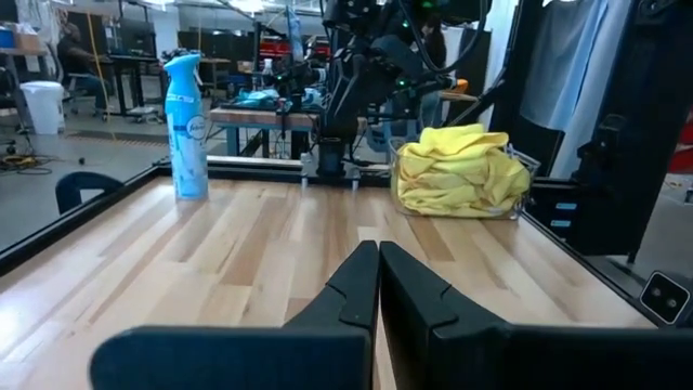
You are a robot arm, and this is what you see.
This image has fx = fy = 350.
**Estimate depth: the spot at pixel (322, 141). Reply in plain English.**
From where the picture was taken, the spot at pixel (322, 141) is about 73.7 centimetres away.

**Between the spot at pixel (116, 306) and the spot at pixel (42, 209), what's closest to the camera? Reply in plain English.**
Out of the spot at pixel (116, 306) and the spot at pixel (42, 209), closest to the camera is the spot at pixel (116, 306).

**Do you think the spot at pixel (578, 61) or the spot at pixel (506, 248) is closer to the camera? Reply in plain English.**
From the camera's viewpoint, the closer of the spot at pixel (578, 61) and the spot at pixel (506, 248) is the spot at pixel (506, 248).

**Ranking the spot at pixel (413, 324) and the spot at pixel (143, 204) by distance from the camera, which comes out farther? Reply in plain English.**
Between the spot at pixel (143, 204) and the spot at pixel (413, 324), the one that lies farther from the camera is the spot at pixel (143, 204).

